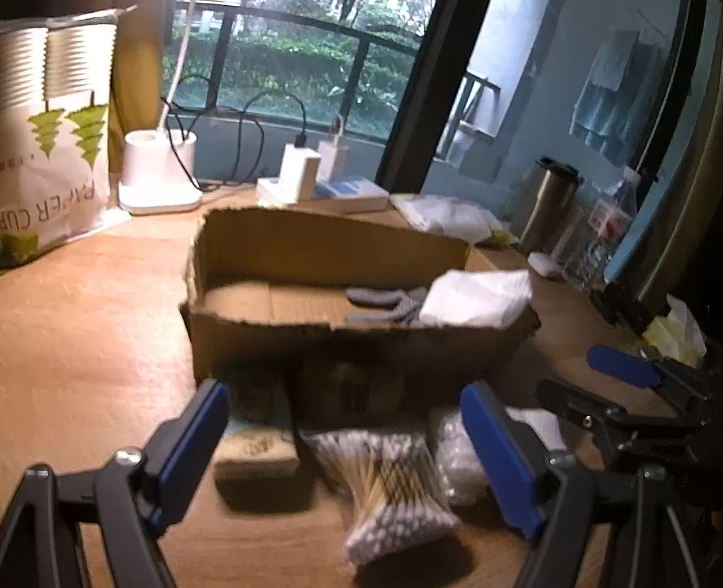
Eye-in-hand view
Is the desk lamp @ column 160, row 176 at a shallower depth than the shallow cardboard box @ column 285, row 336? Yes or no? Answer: No
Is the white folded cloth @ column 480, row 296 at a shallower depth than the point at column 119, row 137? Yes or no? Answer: Yes
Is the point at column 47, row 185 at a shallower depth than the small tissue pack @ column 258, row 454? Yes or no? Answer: No
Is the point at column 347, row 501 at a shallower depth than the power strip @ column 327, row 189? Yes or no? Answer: Yes
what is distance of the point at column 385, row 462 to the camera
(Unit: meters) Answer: 0.174 meters
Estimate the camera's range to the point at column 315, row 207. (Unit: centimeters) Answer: 43.4 centimeters
